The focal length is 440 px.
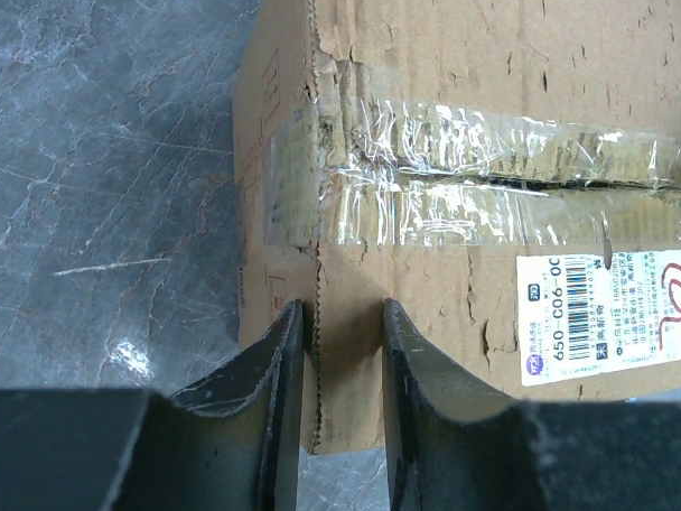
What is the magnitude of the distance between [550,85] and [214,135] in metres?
0.221

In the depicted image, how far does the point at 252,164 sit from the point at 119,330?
148 mm

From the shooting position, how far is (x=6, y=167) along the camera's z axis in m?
0.267

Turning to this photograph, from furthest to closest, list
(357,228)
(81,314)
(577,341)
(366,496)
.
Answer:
(366,496) > (81,314) > (577,341) > (357,228)

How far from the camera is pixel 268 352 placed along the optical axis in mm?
98

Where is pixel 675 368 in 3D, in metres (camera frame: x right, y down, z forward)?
(0.154, 0.052, 0.196)

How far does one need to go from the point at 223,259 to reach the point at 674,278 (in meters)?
0.261

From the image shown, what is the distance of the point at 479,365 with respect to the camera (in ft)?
0.521

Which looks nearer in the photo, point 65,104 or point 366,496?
point 65,104

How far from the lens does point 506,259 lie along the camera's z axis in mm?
163

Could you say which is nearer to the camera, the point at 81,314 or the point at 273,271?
the point at 273,271

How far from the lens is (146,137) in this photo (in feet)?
0.965

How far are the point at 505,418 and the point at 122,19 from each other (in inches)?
13.57

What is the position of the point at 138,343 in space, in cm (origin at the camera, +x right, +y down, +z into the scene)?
(-13.2, 5.8, 28.9)

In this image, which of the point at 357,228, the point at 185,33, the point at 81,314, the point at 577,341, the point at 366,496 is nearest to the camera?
the point at 357,228

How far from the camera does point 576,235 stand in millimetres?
177

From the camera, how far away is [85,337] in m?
0.278

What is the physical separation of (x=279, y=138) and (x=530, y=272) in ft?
0.360

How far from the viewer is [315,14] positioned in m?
0.137

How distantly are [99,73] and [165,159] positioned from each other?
67 millimetres

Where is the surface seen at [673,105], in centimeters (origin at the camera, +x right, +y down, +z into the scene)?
(15.2, -6.8, 19.5)

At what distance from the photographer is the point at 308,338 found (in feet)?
0.449

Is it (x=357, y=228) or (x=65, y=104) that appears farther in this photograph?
(x=65, y=104)
